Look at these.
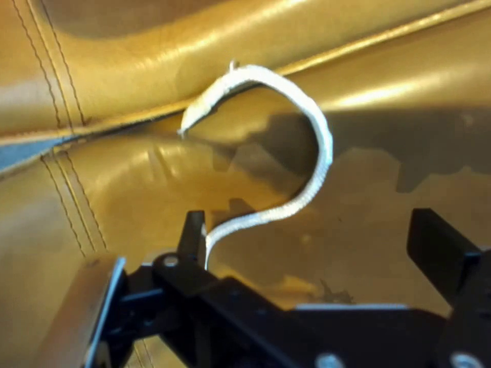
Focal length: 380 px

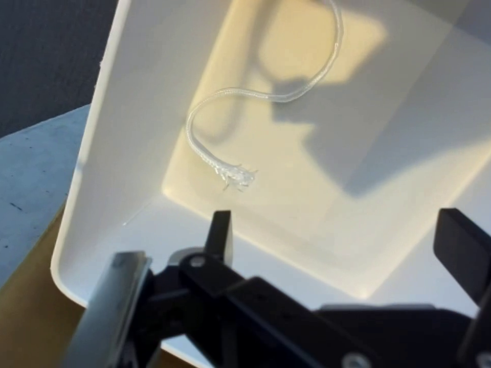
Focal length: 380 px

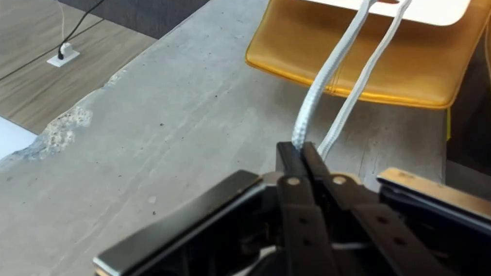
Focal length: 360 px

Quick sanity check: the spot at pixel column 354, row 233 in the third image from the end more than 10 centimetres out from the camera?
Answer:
yes
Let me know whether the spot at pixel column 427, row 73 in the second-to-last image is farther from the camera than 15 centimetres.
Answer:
yes
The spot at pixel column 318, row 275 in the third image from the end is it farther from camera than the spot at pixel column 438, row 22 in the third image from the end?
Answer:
yes
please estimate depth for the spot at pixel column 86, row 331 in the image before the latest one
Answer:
Close to 8.8 centimetres.
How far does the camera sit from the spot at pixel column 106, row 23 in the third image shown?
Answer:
Estimated at 211.3 centimetres.
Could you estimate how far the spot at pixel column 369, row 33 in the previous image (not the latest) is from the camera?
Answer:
About 30.9 centimetres.
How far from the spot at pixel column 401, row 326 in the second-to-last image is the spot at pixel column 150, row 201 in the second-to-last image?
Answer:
About 33.9 centimetres, straight-line.
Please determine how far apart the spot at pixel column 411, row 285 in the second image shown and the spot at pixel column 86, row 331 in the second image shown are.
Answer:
My estimate is 33.9 centimetres.
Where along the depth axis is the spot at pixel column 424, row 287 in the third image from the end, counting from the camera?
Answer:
Maybe 20.4 centimetres.
